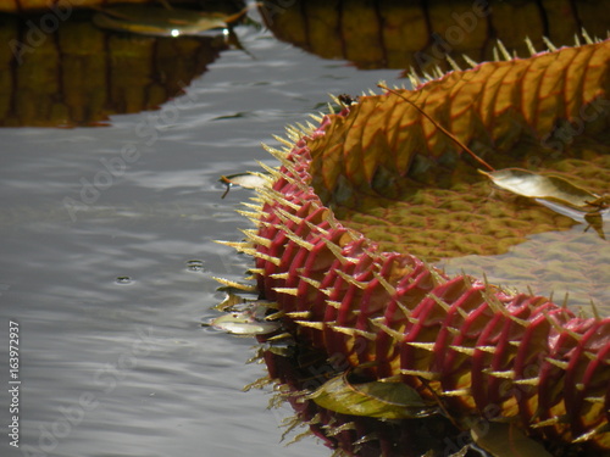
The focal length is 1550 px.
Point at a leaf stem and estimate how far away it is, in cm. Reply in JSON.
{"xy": [441, 128], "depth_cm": 109.1}
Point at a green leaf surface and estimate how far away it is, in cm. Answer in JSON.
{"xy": [371, 399], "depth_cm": 90.1}
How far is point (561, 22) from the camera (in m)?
1.580
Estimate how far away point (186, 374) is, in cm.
94.7
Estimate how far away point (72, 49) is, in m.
1.546
